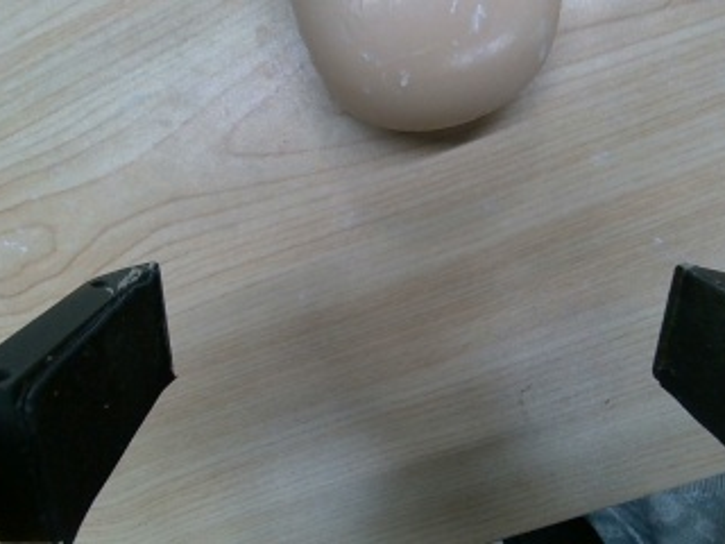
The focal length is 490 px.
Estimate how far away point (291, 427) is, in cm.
14.0
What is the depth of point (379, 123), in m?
0.110
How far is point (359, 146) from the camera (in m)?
0.124
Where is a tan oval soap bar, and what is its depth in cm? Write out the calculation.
Position in the image: (424, 62)
Edges: (316, 65), (540, 65)
Size in the image = 540 - 316 = 224 px
True size ≈ 4.7 cm
Distance = focal length × true size / size in the image = 490 × 4.7 / 224 = 10.3 cm
